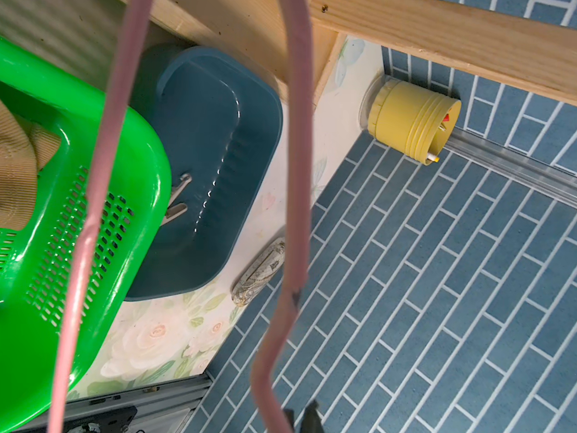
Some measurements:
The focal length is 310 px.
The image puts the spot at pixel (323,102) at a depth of 20.8 inches.
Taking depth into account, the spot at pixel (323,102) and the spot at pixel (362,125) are 6.2 inches apart.
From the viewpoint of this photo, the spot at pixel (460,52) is 11.9 inches away.
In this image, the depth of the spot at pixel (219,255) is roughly 16.4 inches.
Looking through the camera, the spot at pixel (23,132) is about 8.4 inches away.
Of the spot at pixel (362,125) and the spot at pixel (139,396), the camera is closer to the spot at pixel (139,396).
